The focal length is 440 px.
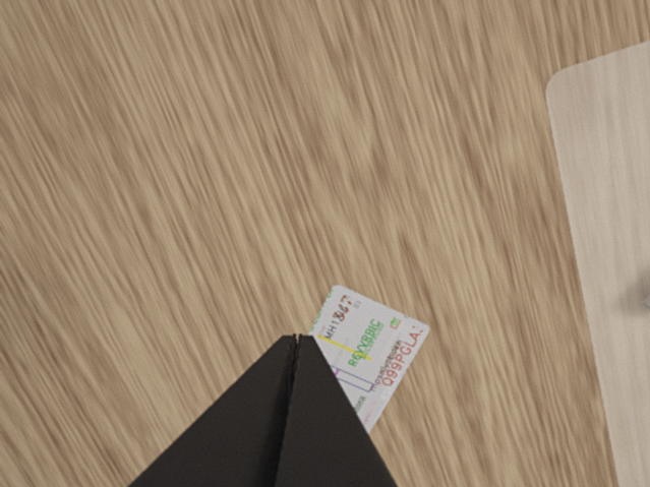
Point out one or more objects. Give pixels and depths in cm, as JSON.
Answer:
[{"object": "card", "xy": [366, 348], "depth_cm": 22.3}]

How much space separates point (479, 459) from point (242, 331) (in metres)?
0.147

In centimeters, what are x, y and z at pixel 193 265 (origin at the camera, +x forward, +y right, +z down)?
(21.5, -6.4, 1.1)

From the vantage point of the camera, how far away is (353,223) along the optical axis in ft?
0.682

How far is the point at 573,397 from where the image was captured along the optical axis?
0.229m

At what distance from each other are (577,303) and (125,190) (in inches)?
8.87

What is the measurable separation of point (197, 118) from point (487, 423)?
0.213 metres

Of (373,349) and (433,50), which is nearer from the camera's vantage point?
(433,50)

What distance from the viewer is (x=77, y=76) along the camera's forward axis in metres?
0.193

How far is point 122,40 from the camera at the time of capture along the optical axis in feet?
0.621

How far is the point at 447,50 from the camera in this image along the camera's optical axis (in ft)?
0.616

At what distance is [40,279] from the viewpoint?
0.715 ft

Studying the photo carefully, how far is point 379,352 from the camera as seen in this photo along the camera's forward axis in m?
0.224

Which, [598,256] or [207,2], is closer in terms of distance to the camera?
[207,2]

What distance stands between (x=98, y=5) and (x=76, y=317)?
0.147 meters

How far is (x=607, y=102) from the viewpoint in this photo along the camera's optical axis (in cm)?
19.1

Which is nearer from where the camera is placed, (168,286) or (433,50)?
(433,50)

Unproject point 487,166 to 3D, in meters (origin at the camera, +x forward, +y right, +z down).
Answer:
(0.200, 0.074, -0.035)
